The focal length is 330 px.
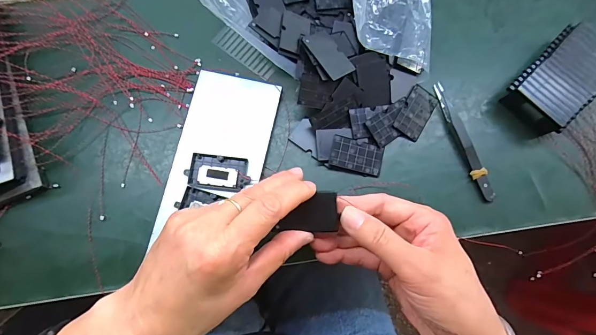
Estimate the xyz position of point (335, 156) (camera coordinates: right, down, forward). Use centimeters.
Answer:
(3.4, -1.0, 30.2)

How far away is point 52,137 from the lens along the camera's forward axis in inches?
11.90

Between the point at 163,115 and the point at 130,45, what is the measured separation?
0.271 ft

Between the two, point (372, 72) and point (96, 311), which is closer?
point (96, 311)

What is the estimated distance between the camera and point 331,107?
30.4 centimetres

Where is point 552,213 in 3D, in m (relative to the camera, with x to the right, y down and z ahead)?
(0.228, 0.041, 0.295)

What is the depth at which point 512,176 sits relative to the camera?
0.994ft

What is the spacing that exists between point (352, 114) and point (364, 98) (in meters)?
0.020

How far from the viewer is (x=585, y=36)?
0.998 ft

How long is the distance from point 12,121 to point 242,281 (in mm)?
259

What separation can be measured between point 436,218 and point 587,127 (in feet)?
0.664

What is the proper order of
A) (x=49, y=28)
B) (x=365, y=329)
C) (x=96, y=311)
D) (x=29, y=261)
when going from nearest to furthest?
(x=96, y=311) → (x=29, y=261) → (x=49, y=28) → (x=365, y=329)

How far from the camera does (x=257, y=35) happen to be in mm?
303

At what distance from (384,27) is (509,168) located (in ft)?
0.572

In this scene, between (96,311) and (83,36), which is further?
(83,36)

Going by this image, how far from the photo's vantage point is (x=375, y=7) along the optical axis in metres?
0.307

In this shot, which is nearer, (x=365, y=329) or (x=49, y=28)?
(x=49, y=28)

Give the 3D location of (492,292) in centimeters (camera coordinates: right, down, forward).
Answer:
(60.4, 38.8, 102.5)

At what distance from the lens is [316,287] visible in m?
0.430

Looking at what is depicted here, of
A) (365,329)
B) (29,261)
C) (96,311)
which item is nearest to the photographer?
(96,311)

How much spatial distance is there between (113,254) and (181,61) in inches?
7.48

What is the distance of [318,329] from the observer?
42.6 centimetres

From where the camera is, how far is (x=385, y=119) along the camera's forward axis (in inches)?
12.17
